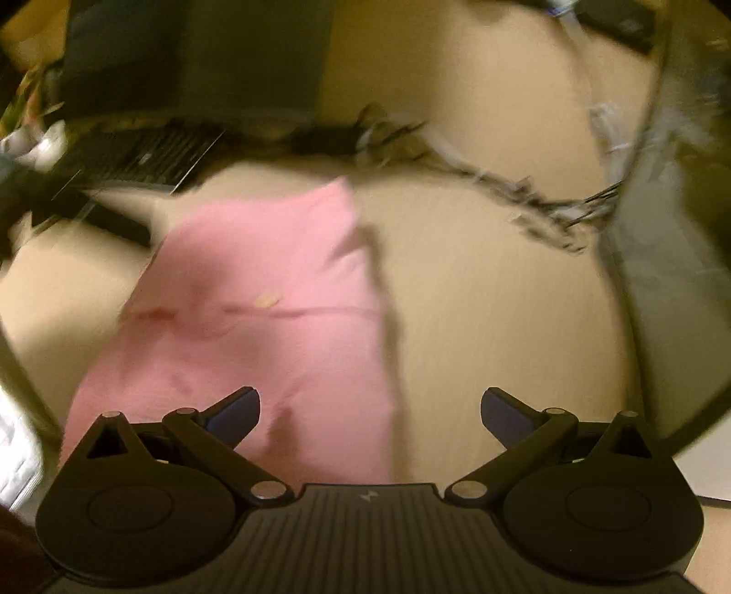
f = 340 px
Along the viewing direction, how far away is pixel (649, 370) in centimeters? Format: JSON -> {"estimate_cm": 20.0}
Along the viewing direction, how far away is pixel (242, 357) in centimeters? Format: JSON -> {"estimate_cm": 21.3}
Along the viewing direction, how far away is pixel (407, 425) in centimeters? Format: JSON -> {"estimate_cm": 19.6}
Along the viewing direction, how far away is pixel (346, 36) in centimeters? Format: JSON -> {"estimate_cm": 41.4}
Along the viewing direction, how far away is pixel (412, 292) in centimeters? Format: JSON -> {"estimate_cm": 28.2}
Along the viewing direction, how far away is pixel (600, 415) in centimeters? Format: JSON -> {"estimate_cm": 20.6}
